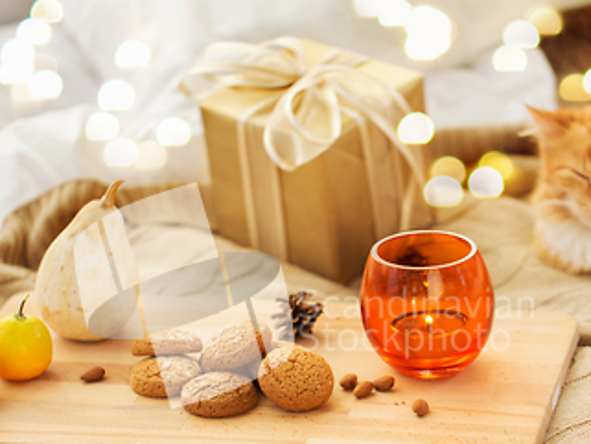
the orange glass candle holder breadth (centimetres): 8.3
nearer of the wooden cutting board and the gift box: wooden cutting board
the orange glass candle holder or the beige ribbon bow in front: orange glass candle holder
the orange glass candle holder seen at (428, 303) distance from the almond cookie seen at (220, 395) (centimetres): 14.4
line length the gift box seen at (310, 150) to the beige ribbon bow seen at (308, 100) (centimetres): 6.0
